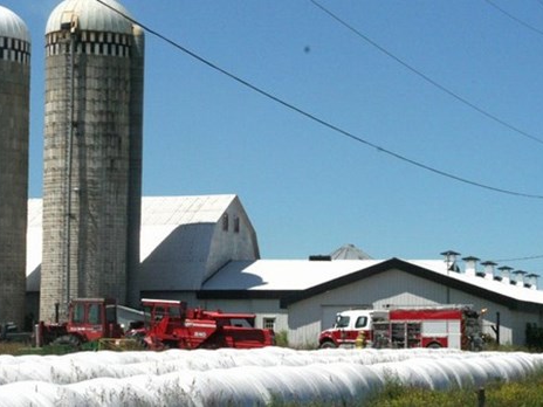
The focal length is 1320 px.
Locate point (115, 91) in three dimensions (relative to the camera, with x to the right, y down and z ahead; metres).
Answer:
(-7.29, -5.21, 61.33)

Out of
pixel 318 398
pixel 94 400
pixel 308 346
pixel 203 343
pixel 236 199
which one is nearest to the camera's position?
pixel 94 400

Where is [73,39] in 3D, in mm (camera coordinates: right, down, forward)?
(-9281, -7693, 61506)

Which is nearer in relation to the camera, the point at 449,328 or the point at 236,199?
the point at 449,328

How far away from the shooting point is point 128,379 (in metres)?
17.1

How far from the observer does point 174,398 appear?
1654 cm

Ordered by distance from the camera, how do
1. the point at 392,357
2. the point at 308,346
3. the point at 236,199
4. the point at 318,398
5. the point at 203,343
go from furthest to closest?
the point at 236,199, the point at 308,346, the point at 203,343, the point at 392,357, the point at 318,398

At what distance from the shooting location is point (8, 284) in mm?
61955

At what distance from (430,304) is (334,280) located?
4.47 meters

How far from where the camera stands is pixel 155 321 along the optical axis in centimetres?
4729

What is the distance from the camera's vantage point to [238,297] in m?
62.7

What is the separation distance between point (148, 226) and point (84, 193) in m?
8.59

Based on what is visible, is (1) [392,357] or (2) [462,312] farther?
(2) [462,312]

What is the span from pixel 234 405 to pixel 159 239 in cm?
4961

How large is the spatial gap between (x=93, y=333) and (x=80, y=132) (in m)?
14.9

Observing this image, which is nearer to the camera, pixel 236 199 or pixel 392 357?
pixel 392 357

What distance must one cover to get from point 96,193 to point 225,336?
1697 cm

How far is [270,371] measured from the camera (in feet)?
65.2

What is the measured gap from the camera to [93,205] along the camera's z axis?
61168 millimetres

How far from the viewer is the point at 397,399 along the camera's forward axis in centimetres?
2217

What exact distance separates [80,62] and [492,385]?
122 feet

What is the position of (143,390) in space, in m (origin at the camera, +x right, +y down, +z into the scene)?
(-1.61, 2.35, 16.52)

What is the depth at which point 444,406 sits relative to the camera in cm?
2139
